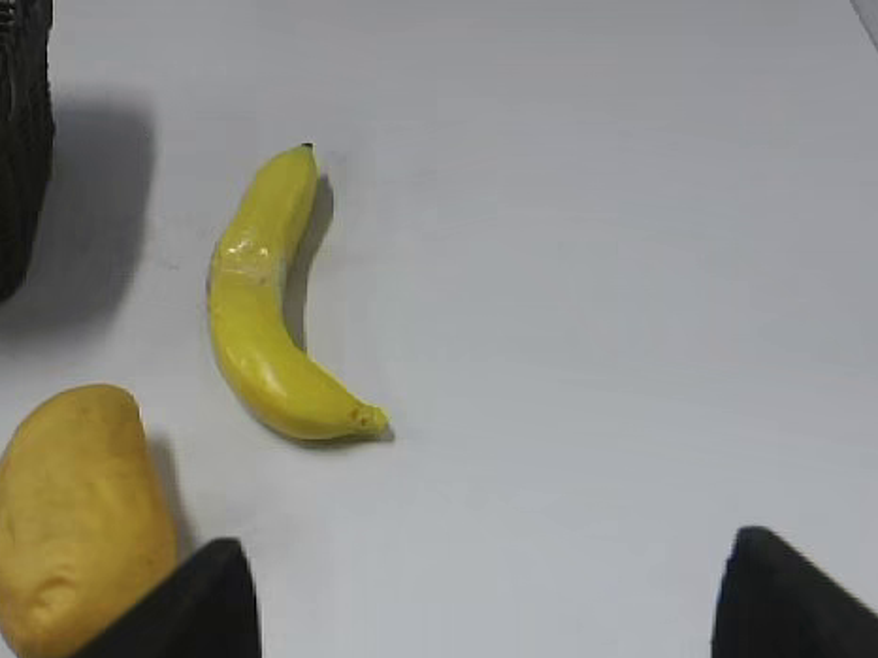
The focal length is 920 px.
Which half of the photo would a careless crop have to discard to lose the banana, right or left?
left

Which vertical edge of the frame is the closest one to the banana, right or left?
left

